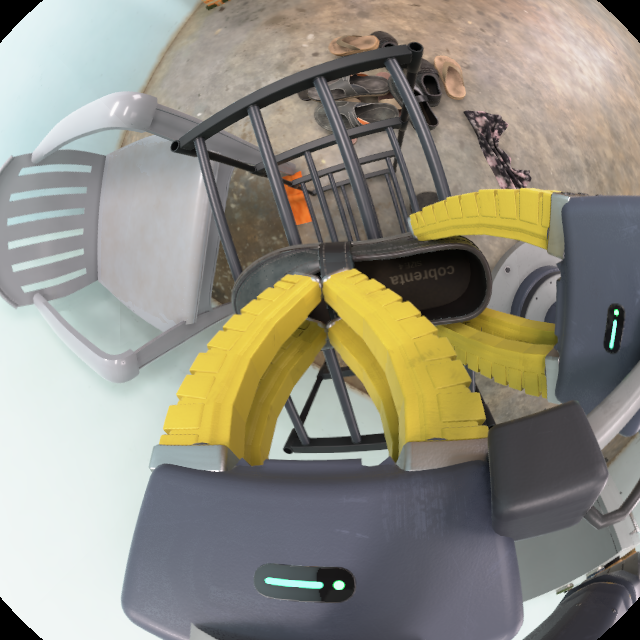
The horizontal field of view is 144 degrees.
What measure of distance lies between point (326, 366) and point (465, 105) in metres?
0.944

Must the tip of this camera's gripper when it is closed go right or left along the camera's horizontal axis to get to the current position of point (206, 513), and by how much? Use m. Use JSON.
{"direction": "left", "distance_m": 0.028}

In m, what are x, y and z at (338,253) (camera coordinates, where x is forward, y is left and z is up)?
(0.169, -0.013, 0.045)

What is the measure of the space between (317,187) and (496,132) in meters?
0.713

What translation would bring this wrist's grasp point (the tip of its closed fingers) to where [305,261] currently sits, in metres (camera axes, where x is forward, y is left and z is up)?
(0.035, 0.013, 0.035)

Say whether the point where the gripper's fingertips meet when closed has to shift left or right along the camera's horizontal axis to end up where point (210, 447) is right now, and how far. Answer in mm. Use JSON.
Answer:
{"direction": "left", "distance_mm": 32}

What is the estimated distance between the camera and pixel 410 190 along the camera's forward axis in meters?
0.350

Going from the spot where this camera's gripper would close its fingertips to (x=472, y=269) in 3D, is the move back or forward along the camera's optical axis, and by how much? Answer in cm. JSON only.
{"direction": "forward", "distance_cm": 2.8}

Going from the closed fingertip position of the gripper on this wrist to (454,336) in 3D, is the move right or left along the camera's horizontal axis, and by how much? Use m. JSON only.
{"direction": "right", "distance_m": 0.087}

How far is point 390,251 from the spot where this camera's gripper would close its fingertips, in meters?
0.059

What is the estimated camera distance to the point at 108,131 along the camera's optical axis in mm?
715

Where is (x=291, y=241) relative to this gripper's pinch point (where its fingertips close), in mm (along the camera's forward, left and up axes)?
(81, 29, 65)

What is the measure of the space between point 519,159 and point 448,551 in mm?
1026

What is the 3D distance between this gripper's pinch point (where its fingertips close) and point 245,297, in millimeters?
96

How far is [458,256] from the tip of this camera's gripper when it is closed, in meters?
0.120

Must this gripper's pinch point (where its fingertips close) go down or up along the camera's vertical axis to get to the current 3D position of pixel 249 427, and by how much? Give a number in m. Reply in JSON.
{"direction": "down", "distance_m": 0.052}

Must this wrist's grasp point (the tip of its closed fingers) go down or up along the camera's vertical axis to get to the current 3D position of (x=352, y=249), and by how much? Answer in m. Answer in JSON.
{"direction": "up", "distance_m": 0.042}

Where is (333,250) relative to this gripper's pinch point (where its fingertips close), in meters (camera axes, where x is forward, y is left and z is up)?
(0.025, -0.007, 0.040)

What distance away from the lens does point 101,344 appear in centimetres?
53.6

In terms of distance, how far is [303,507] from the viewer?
0.139 feet
